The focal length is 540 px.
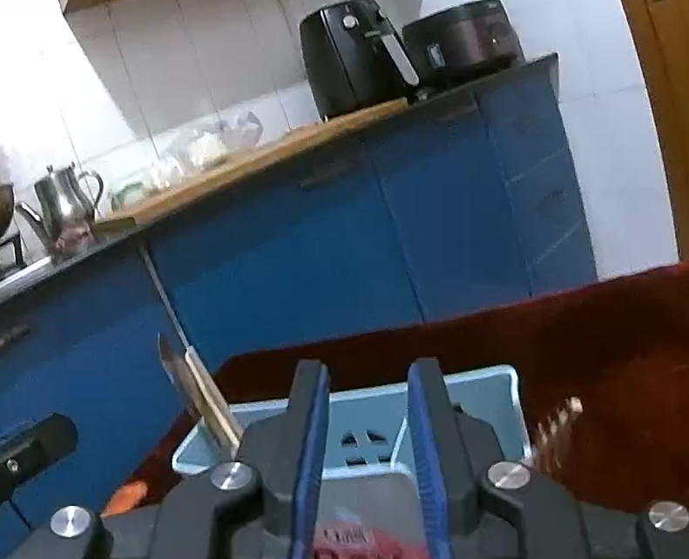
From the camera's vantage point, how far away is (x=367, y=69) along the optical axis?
4.023 feet

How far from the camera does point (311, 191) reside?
937mm

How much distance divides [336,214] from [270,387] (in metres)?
0.477

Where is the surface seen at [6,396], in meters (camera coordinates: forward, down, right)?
(0.641, 0.175, -0.482)

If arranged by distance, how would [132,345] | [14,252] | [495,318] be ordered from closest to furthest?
[495,318], [132,345], [14,252]

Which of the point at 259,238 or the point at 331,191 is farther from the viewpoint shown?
the point at 331,191

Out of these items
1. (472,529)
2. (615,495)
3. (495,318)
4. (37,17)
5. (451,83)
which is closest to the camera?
(472,529)

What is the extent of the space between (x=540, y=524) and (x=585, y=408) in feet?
1.055

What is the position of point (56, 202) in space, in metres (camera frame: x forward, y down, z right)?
(1.028, -0.156, -0.625)

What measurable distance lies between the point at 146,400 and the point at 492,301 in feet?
2.756

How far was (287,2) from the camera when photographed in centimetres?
143.6

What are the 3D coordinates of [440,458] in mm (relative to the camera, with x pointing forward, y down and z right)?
(87, 31, 16)

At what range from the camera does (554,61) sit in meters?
1.387

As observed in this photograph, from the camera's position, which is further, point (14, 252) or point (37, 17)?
point (37, 17)

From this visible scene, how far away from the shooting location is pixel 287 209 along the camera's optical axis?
90.8 cm

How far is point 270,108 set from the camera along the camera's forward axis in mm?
1432

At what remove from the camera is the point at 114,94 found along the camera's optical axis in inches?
46.13

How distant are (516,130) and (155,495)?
1.220m

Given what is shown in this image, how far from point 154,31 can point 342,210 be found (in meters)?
0.742

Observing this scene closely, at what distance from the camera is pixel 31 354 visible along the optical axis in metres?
0.665

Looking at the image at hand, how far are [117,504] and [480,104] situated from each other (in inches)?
44.81

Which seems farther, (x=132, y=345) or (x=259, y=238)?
(x=259, y=238)

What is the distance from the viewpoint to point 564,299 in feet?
1.661
